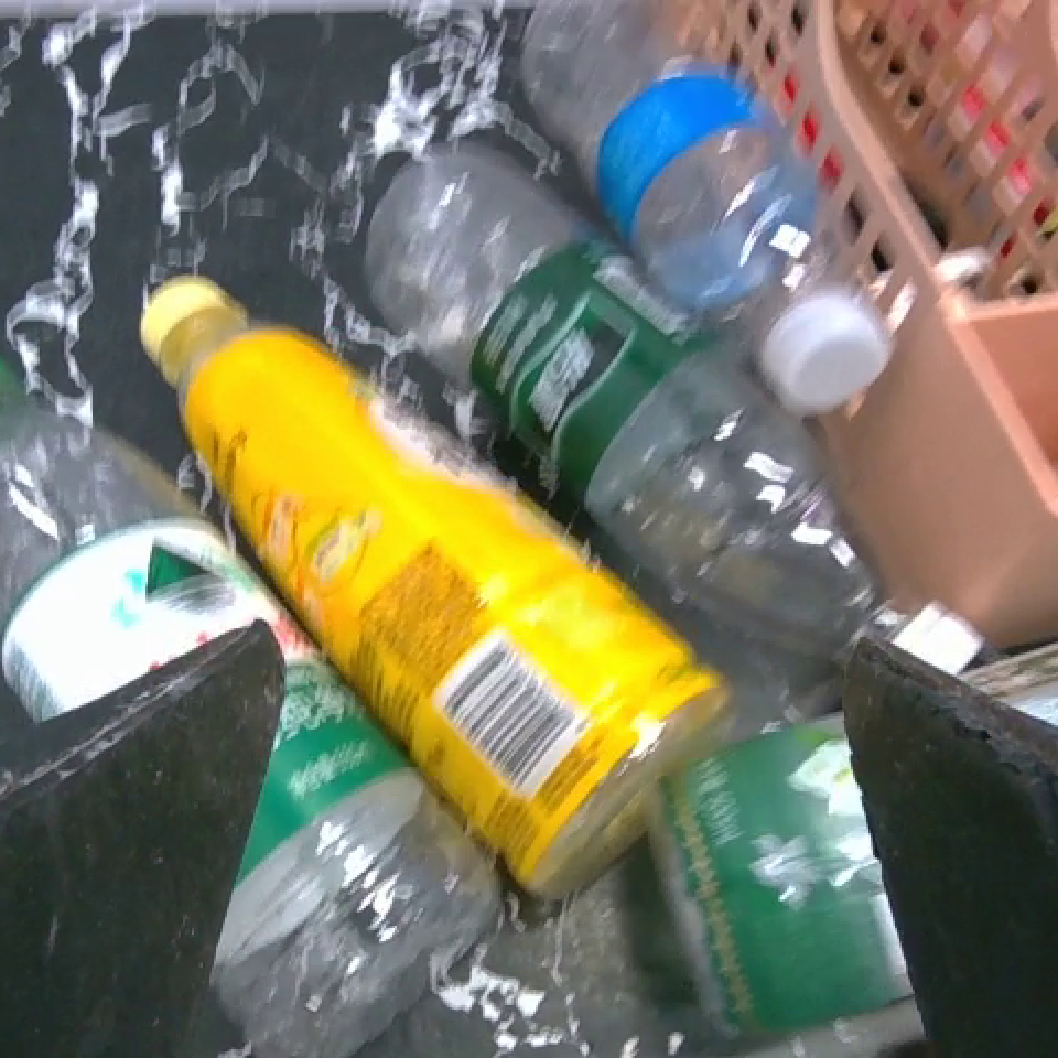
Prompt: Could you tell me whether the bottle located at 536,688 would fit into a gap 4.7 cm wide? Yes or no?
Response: no

